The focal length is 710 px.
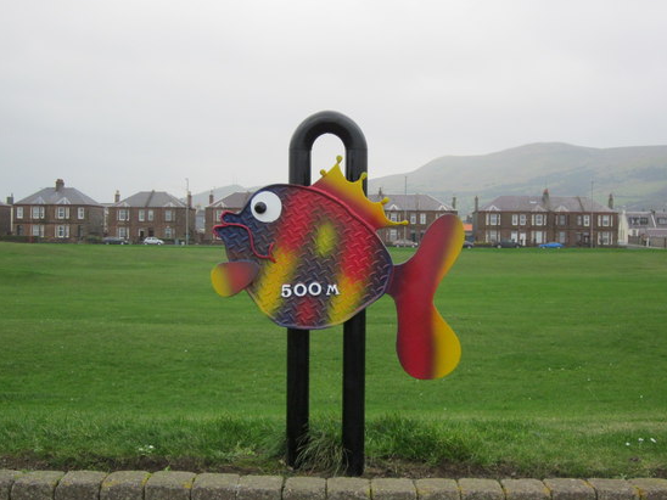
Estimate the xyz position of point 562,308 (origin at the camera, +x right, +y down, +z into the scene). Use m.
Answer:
(8.51, 2.17, 26.36)

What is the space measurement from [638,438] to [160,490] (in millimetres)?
4367

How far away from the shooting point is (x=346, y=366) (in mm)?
6093

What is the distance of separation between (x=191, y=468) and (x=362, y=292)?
1.97 meters

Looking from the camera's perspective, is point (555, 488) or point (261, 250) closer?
point (555, 488)

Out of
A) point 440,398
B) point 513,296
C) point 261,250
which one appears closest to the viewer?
point 261,250

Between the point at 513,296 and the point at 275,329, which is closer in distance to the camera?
the point at 275,329

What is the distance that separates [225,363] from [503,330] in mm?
8757

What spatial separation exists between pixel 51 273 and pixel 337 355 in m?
31.8

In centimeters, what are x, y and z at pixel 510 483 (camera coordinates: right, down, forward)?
(127, 167, 510)

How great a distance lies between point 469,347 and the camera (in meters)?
17.8

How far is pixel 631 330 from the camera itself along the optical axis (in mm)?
20173

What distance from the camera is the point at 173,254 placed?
67.4 meters

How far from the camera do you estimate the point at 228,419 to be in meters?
7.01

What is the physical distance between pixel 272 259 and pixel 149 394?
290 inches

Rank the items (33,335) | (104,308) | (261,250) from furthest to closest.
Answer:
(104,308) > (33,335) > (261,250)

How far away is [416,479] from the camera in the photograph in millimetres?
5265

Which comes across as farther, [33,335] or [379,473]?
[33,335]

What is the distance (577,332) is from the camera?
65.3 feet

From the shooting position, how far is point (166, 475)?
17.0 feet

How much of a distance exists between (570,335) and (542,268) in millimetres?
38654

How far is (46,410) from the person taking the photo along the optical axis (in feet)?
32.9

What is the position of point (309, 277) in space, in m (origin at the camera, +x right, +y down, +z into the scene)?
(-0.20, 0.24, 6.13)
